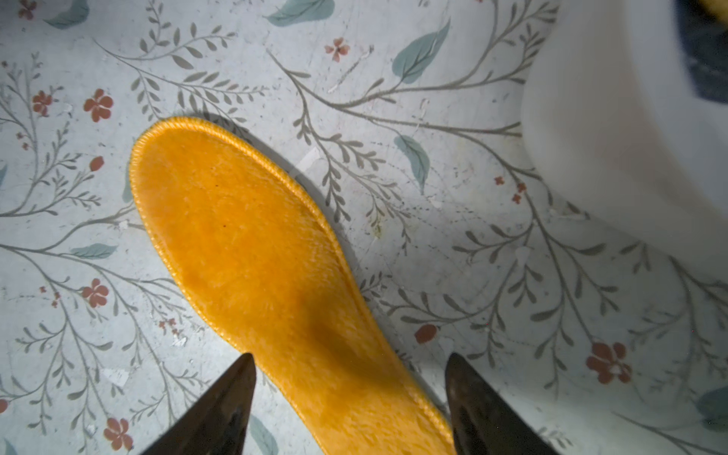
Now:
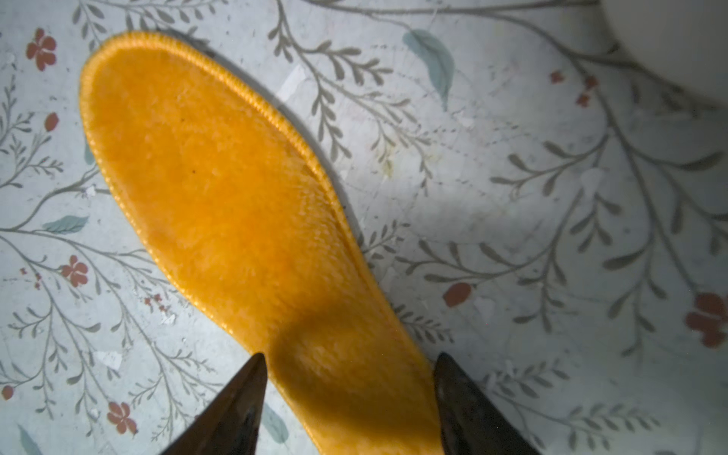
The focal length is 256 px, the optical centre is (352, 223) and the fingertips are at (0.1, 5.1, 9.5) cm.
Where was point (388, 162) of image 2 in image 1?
[378, 227]
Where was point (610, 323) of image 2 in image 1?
[536, 363]
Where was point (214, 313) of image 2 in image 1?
[238, 342]
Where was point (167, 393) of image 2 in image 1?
[168, 410]
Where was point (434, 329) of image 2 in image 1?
[407, 361]
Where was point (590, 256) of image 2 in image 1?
[522, 310]
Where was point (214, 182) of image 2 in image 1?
[241, 234]
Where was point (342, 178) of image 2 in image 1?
[342, 235]
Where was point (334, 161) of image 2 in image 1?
[336, 222]
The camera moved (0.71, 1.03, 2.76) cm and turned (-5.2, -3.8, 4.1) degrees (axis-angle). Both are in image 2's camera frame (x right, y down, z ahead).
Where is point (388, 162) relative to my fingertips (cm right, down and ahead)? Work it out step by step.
Same point in image 1: (378, 227)
Lens distortion: small, but non-square pixels can throw off triangulation
Depth by eye ≈ 9.3 cm
Right of the camera = (x − centre x) × depth / focal length = (388 − 352) × 9.3 / 256 = 1.3 cm
Down from the camera = (y − centre y) × depth / focal length = (162 − 223) × 9.3 / 256 = -2.2 cm
Offset = (right, down, depth) − fingertips = (1.3, -2.2, 9.3) − (0.1, 5.1, 9.5) = (1.2, -7.3, -0.2) cm
Would closing now pinch that exact spot? no
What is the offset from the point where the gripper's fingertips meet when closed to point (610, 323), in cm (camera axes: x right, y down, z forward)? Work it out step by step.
Same point in image 1: (536, 363)
Lens distortion: small
With the camera's turn undone = (536, 363) rotated by (5.2, 3.8, -4.1) degrees = (563, 327)
Disparity in x = 563 − 610 = -47 px
Pixels from centre = 563 − 352 = 211 px
Depth = (focal length × move right − pixels from centre × move ahead) / disparity = (256 × 0.71 − 211 × 2.76) / (-47) = (181.76 − 582.36) / (-47) = -400.6 / (-47) = 8.5 cm
Right of the camera ≈ 8.6 cm
Down from the camera ≈ 3.1 cm
Offset = (right, down, depth) − fingertips = (8.6, 3.1, 8.5) − (0.1, 5.1, 9.5) = (8.5, -2.0, -1.0) cm
Would closing now pinch that exact spot? no
